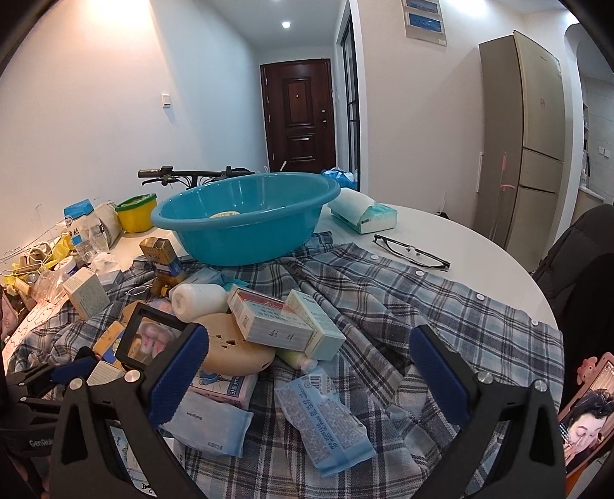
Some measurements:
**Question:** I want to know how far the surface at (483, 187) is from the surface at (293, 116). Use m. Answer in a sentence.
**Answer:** Going straight from the surface at (483, 187) to the surface at (293, 116) covers 3.29 m.

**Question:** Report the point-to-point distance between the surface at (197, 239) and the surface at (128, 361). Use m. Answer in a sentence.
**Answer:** In the real scene, the surface at (197, 239) and the surface at (128, 361) are separated by 0.19 m, point to point.

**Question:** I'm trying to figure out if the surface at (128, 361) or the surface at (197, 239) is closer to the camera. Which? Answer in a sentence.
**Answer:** Of the surface at (128, 361) and the surface at (197, 239), the one in front from the camera's view is the surface at (128, 361).

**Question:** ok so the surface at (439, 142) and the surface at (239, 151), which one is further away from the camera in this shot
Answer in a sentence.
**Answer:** Of the surface at (439, 142) and the surface at (239, 151), the camera is farther from the surface at (239, 151).

